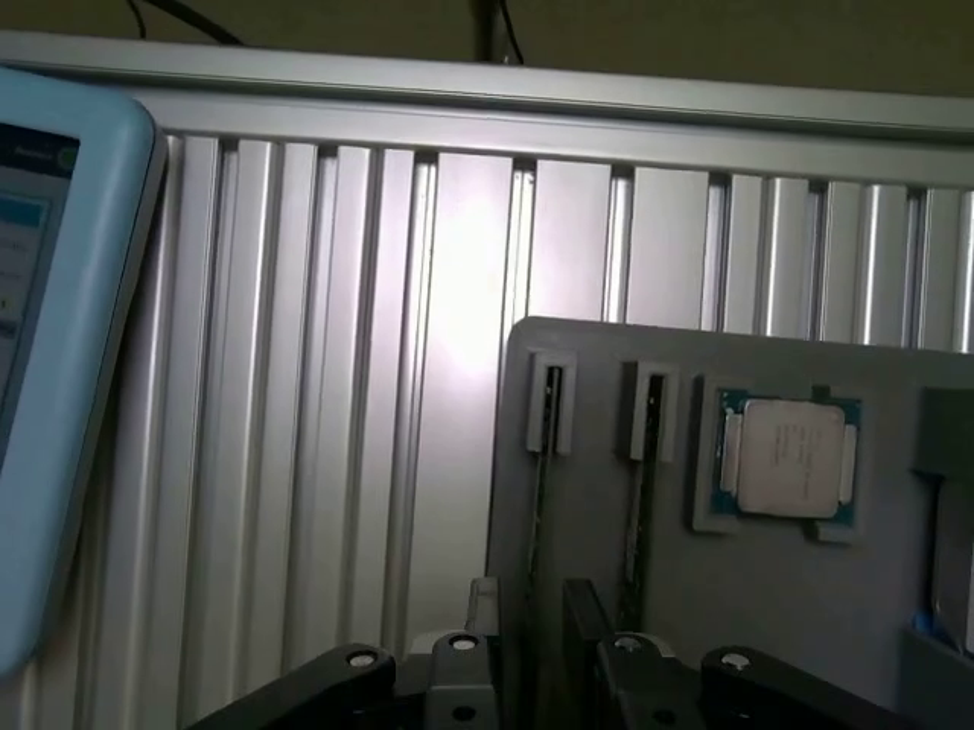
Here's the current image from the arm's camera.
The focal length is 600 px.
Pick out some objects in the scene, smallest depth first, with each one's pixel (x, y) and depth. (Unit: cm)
- light blue tablet device: [81, 166], 20.7 cm
- gray plastic tray: [837, 610], 22.9 cm

